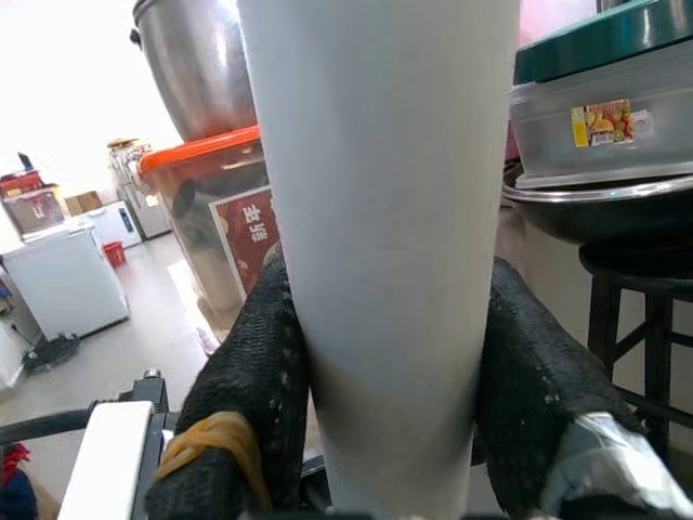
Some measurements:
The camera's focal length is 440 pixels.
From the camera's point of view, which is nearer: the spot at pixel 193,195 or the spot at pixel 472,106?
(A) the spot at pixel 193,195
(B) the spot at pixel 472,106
(B)
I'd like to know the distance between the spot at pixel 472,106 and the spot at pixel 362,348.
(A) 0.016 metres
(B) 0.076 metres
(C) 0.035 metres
(C)
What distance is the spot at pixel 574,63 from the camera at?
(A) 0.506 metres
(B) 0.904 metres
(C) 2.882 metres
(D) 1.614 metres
(A)
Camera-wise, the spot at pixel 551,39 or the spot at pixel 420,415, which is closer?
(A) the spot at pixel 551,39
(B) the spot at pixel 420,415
(B)
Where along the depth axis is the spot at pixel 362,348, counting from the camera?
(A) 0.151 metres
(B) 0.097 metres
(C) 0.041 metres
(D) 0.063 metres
(D)
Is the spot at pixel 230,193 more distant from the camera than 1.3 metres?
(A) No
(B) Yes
(A)
